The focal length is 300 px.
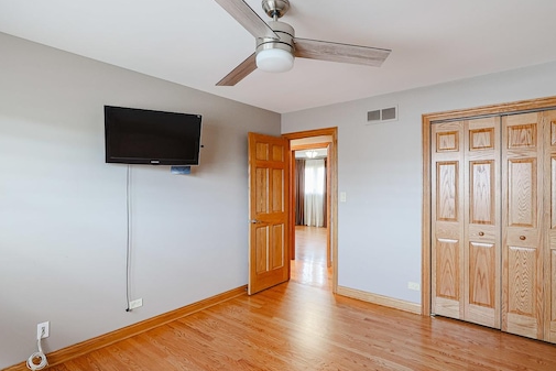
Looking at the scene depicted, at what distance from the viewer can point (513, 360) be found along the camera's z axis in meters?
2.30

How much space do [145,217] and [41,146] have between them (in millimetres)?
995

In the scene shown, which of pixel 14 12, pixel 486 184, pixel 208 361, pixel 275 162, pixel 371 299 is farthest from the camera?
pixel 275 162

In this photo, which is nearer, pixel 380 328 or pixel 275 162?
pixel 380 328

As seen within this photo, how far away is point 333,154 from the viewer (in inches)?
154

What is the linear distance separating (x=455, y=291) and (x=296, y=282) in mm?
2044

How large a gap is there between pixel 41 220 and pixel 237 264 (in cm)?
210

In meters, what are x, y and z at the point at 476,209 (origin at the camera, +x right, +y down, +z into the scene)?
(1.95, 0.24, 2.89)

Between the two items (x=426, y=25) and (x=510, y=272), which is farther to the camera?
(x=510, y=272)

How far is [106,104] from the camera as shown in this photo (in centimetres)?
268

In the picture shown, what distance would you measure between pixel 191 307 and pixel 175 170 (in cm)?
150

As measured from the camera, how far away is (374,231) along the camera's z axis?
11.5ft

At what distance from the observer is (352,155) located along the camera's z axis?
3676 mm

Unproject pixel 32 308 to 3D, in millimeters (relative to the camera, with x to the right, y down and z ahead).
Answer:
(-1816, 914, 2301)

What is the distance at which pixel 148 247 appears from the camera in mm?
2962

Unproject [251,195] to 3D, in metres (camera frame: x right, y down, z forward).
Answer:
(-0.32, 0.12, 3.77)

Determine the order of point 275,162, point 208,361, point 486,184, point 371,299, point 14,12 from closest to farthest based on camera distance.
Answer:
point 14,12 → point 208,361 → point 486,184 → point 371,299 → point 275,162

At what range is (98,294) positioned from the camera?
2637mm

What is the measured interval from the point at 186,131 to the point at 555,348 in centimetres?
377

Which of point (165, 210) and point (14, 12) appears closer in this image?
point (14, 12)

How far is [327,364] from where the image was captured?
2.30 meters

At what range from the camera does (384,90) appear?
130 inches

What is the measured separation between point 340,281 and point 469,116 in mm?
2355
